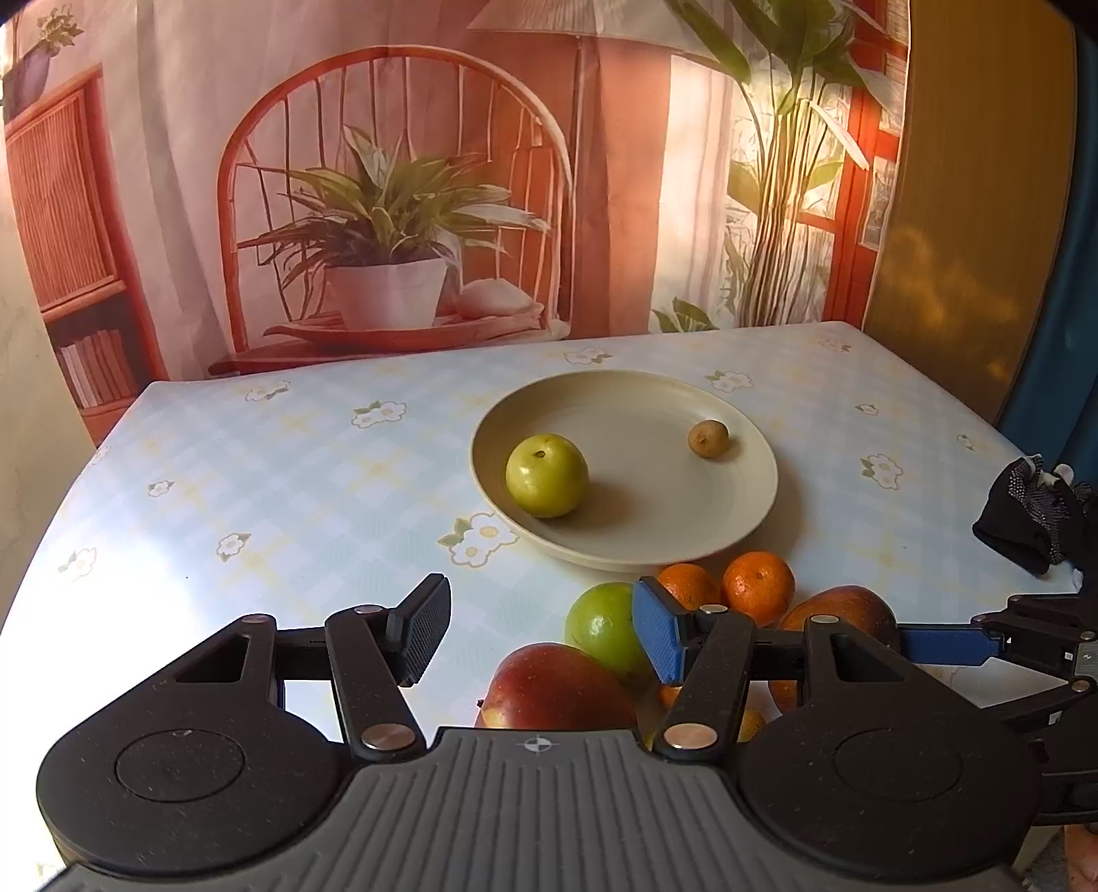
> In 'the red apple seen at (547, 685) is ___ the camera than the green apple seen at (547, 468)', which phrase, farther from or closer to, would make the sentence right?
Closer to.
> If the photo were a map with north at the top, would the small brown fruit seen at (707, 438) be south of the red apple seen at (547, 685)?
No.
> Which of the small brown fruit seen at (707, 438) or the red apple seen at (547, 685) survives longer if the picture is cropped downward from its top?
The red apple.
